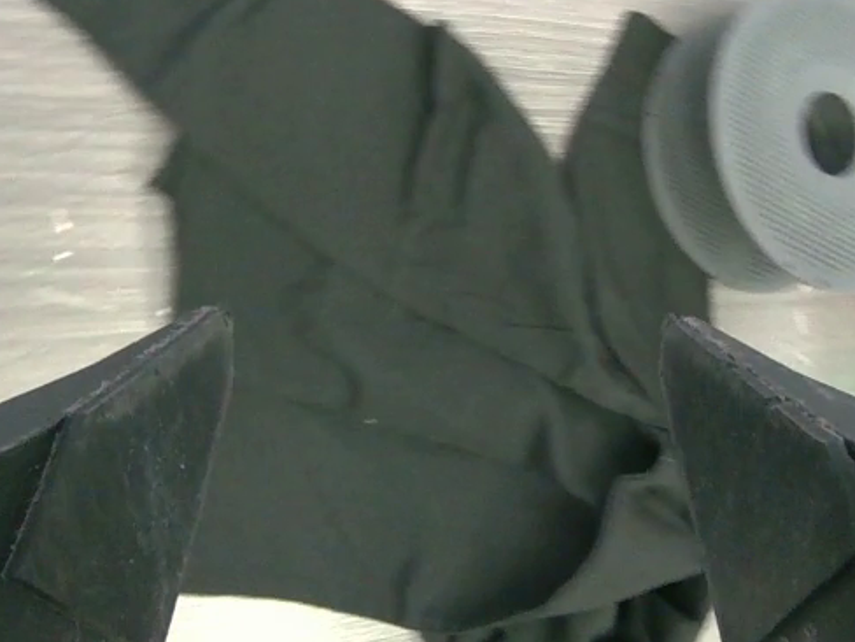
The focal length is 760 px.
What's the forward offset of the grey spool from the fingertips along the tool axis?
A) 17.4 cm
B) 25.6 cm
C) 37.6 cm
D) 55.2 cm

B

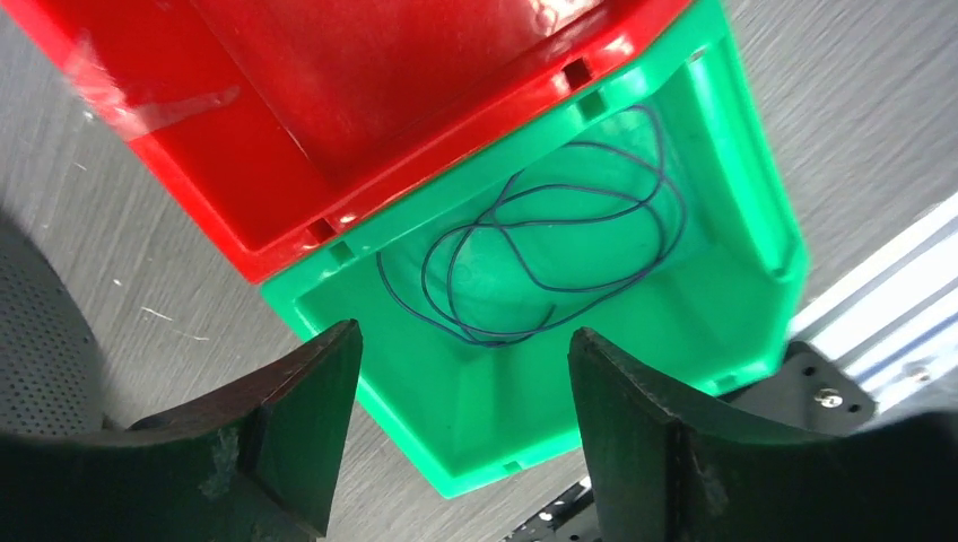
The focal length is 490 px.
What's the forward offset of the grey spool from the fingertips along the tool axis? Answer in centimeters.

2.7 cm

